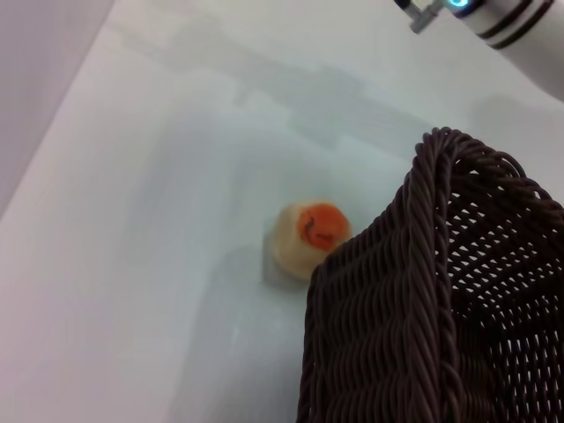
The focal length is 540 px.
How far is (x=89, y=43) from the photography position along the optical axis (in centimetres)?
49.5

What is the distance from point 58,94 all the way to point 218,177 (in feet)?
0.491

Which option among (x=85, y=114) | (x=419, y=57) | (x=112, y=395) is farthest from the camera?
(x=419, y=57)

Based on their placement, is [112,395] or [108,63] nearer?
[112,395]

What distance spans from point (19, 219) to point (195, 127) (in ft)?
0.542

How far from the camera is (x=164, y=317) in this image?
38.9 centimetres

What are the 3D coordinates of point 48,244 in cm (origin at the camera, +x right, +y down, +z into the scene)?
(-16.7, 2.3, 39.7)

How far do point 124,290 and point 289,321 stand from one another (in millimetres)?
125

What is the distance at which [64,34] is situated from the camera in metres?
0.439

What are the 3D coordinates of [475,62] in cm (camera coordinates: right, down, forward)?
(22.8, -17.4, 62.1)

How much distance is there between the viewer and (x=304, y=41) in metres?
0.573

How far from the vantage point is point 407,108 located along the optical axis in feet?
1.830

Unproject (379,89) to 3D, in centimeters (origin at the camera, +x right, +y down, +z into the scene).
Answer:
(10.8, -13.0, 56.3)

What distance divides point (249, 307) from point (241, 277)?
25 millimetres

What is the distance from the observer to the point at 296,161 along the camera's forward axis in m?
0.491

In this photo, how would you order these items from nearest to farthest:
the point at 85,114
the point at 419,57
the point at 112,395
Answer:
1. the point at 112,395
2. the point at 85,114
3. the point at 419,57

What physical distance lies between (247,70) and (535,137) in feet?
1.030

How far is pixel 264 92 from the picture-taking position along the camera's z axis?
524mm

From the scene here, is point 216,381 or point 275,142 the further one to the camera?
point 275,142

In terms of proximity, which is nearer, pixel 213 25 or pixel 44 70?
pixel 44 70

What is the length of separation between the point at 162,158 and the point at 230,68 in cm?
13.1

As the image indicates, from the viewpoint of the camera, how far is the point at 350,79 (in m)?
0.560

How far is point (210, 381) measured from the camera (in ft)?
1.225
